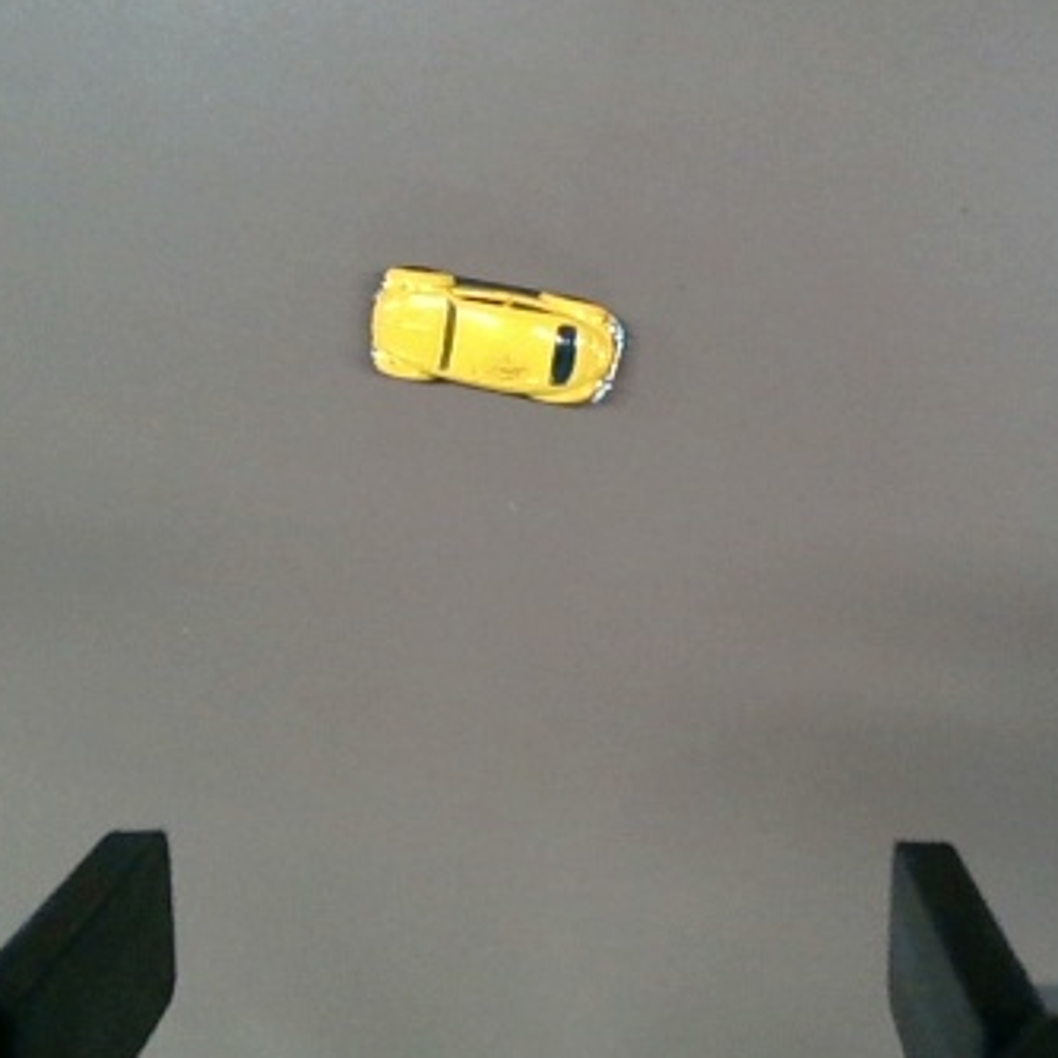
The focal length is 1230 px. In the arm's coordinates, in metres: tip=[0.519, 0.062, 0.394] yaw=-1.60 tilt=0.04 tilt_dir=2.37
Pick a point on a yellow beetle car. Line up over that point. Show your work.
Yellow beetle car: pixel (441, 327)
Spot straight below the gripper: (613, 424)
Gap right in the image ≈ -0.071 m
Gap up in the image ≈ 0.047 m
Image right, in the arm's axes = (cos(yaw), sin(yaw)) = (cos(-1.60), sin(-1.60)) = (-0.029, -1.000)
Image up, in the arm's axes = (-sin(yaw), cos(yaw)) = (1.000, -0.029)
Move = gap right × image right + gap up × image up = -0.071 × (-0.029, -1.000) + 0.047 × (1.000, -0.029) = (0.049, 0.070) m
New position = tip + move = (0.519, 0.062) + (0.049, 0.070) = (0.568, 0.132) m
Length of the move = √(0.049² + 0.070²) = 0.085 m
Lined up already (within 0.02 m)? 0.085 ≥ 0.02, so no
